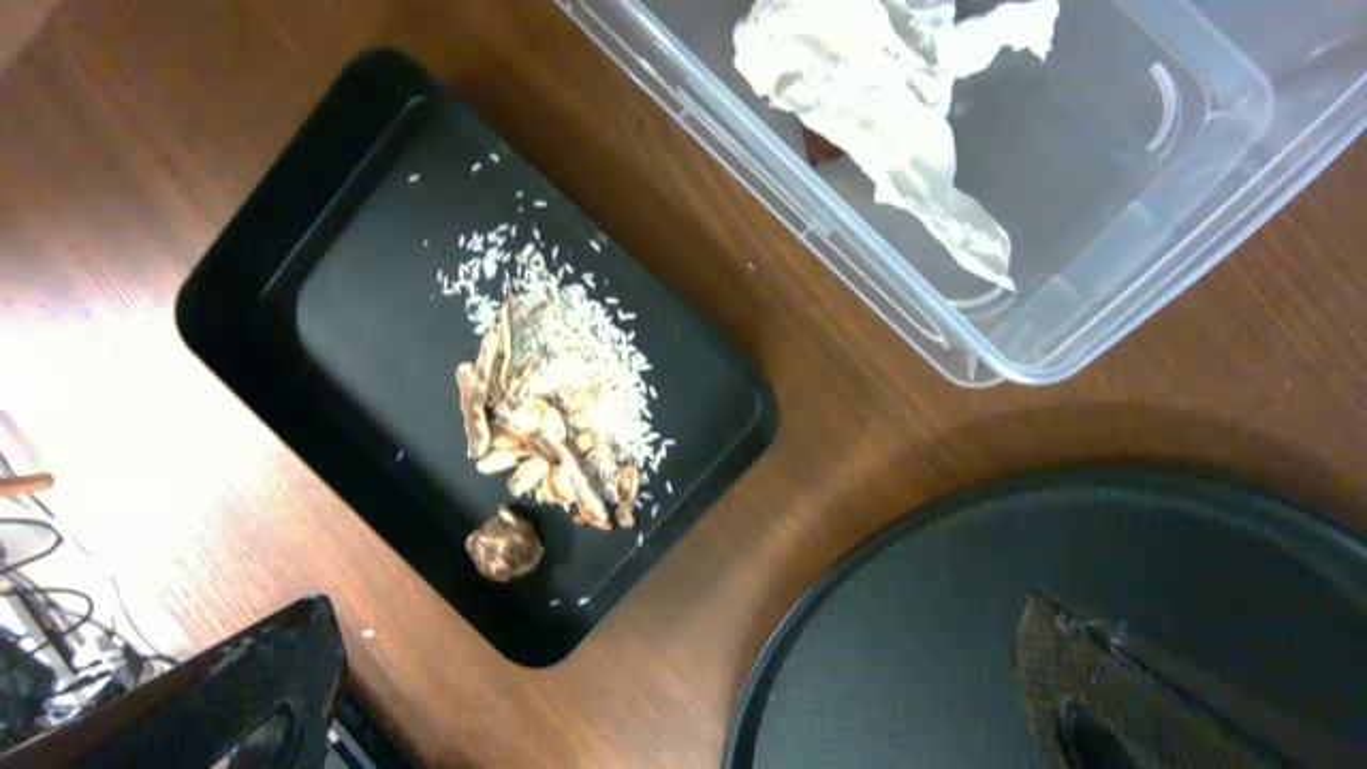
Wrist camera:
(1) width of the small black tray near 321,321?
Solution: About 19.4 cm.
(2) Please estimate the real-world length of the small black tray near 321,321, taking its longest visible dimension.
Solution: About 27.7 cm.
